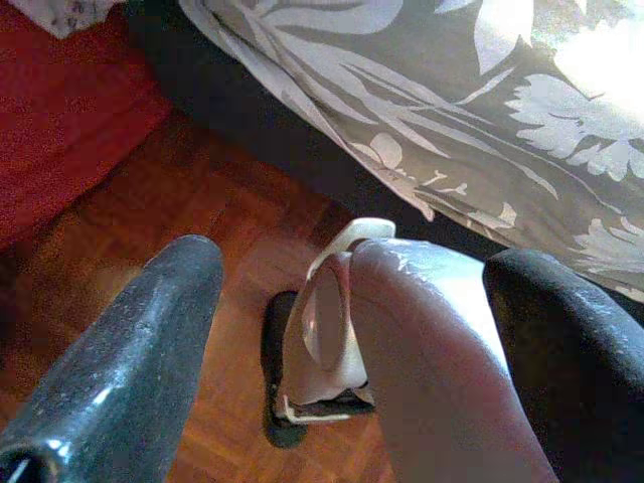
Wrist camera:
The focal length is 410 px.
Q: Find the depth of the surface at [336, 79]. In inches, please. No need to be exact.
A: Maybe 11 inches.
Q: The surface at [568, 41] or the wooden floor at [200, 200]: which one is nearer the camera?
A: The surface at [568, 41] sits closer.
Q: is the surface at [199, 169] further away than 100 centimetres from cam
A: No
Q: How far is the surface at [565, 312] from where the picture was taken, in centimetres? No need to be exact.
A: It's 7 centimetres away.
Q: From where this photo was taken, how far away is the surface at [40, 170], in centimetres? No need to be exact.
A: I'd say 43 centimetres.
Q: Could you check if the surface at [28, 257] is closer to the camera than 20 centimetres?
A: No
